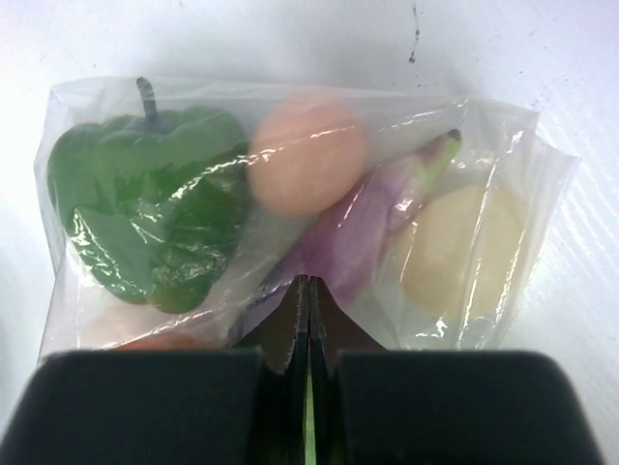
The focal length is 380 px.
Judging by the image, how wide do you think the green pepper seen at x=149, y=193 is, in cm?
8 centimeters
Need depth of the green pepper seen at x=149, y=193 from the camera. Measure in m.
0.14 meters
